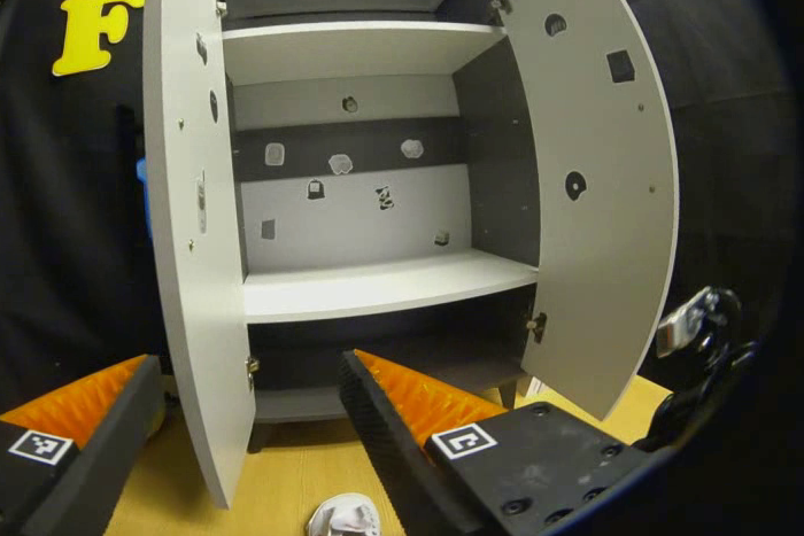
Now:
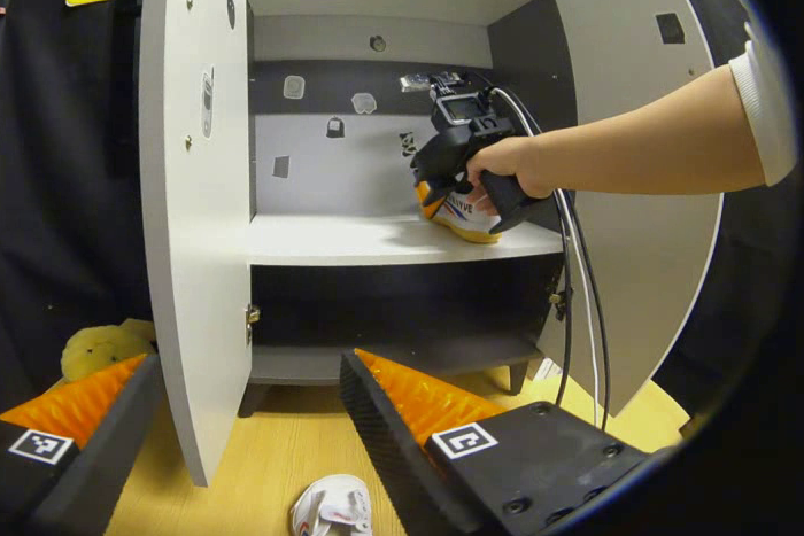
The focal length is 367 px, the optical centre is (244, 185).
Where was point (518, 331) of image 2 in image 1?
[501, 356]
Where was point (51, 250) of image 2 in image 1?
[54, 311]
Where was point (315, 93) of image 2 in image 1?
[294, 158]
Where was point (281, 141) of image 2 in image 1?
[267, 206]
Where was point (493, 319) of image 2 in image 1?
[476, 349]
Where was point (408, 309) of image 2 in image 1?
[397, 348]
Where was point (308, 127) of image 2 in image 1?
[290, 191]
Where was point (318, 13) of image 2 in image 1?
[292, 79]
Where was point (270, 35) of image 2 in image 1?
[250, 104]
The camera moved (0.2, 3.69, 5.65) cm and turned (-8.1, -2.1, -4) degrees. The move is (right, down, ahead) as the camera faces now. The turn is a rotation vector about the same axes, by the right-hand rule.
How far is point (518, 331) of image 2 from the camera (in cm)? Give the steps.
Same point in image 1: (501, 356)
Lens distortion: too large to triangulate
Estimated depth ≈ 42.3 cm
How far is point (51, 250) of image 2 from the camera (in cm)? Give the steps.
Same point in image 1: (54, 311)
Lens distortion: too large to triangulate
Estimated depth ≈ 90.4 cm
